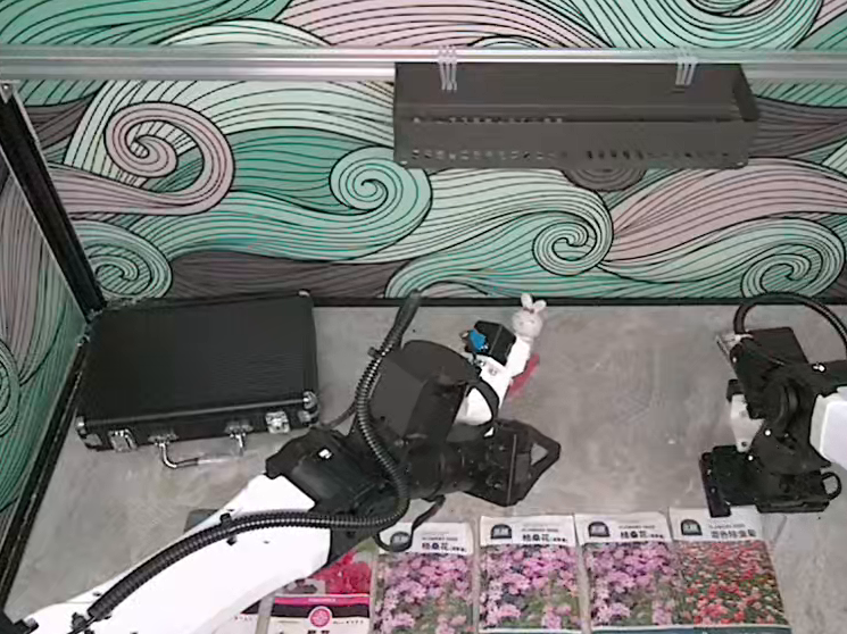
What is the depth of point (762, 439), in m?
0.76
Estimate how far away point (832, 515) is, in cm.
100.9
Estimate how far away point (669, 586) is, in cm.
93.8
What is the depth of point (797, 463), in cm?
74.7
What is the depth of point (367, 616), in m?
0.92
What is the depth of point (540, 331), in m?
1.12
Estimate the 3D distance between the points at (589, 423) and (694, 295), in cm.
31.8
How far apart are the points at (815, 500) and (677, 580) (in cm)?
19.8
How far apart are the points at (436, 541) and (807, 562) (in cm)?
43.4
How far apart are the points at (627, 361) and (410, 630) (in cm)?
49.3
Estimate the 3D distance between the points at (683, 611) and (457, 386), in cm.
48.2
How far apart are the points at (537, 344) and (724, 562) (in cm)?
36.8
